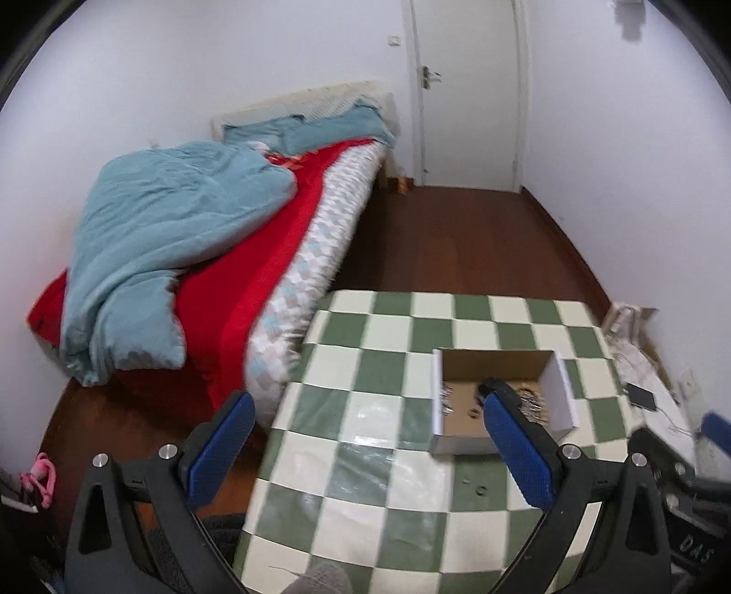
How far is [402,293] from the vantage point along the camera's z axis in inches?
21.25

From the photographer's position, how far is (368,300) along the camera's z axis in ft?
1.759

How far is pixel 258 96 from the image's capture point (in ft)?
5.554

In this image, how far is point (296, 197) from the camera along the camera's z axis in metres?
0.855

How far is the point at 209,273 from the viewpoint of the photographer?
1.813 ft

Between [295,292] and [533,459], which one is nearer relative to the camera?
[533,459]

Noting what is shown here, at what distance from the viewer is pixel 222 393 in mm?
454

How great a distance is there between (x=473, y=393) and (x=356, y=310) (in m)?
0.256

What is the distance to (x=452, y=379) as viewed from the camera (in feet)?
1.270

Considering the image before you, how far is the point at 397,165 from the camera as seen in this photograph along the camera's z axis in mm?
2075

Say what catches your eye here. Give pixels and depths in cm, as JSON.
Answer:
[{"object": "checkered table", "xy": [388, 411], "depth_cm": 36.7}]

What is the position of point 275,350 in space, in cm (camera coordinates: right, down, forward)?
(-15.6, 6.9, 45.5)

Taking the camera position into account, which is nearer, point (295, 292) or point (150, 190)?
point (295, 292)

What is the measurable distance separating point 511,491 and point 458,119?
2.277m

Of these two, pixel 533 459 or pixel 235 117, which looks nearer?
pixel 533 459

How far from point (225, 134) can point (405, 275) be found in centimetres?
205.2

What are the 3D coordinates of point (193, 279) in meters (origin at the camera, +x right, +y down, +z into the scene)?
(-0.389, -0.067, 0.538)

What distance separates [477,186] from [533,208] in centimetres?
51.9
